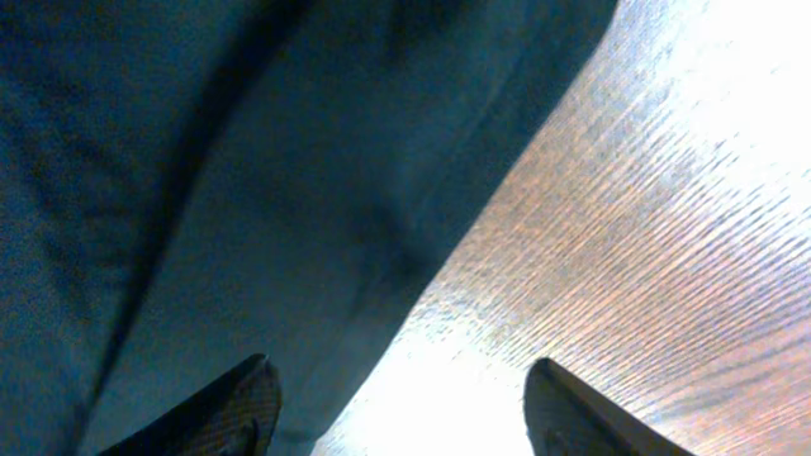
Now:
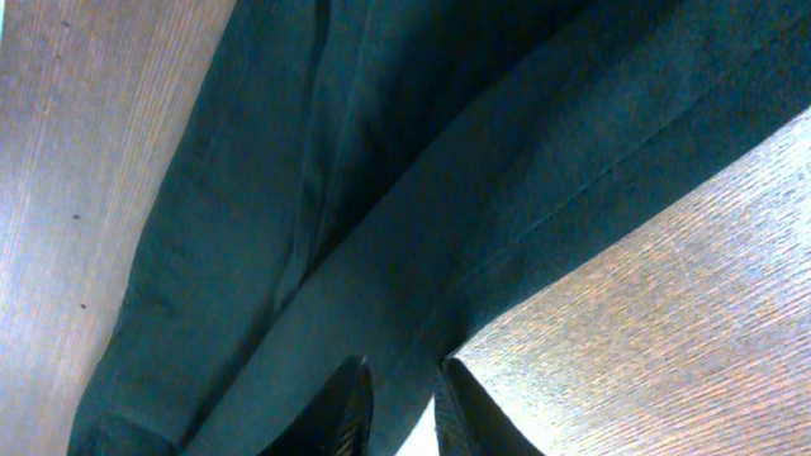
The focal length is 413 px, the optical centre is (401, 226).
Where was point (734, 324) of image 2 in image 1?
[547, 257]
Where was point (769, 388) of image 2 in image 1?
[592, 310]
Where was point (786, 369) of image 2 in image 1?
[602, 289]
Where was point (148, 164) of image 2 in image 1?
out of view
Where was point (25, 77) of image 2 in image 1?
out of view
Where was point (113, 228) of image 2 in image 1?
out of view
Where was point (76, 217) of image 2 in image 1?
out of view
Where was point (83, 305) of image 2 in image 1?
out of view
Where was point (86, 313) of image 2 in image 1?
out of view
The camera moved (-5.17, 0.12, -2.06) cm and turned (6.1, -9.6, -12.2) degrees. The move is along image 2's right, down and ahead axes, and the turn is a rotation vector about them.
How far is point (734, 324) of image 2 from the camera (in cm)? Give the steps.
Match in image 1: (547, 257)
Lens distortion: small
With the camera's turn undone = (547, 257) rotated by (-6.1, 9.6, 12.2) degrees = (618, 347)
Shift in x = 618 − 734 = -116 px
Pixels from centre = 618 − 401 = 217 px
Depth = (focal length × move right − pixels from centre × move ahead) ÷ shift = (413 × (-5.17) − 217 × (-2.06)) ÷ (-116) = (-2135.21 − (-447.02)) ÷ (-116) = -1688.19 ÷ (-116) = 14.6 cm
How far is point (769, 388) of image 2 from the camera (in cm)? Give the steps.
Match in image 1: (592, 310)
Lens distortion: small
With the camera's turn undone = (592, 310) rotated by (-6.1, 9.6, 12.2) degrees = (661, 420)
Shift in x = 661 − 769 = -108 px
Pixels from centre = 661 − 401 = 260 px
Depth = (focal length × move right − pixels from centre × move ahead) ÷ shift = (413 × (-5.17) − 260 × (-2.06)) ÷ (-108) = (-2135.21 − (-535.6)) ÷ (-108) = -1599.61 ÷ (-108) = 14.8 cm
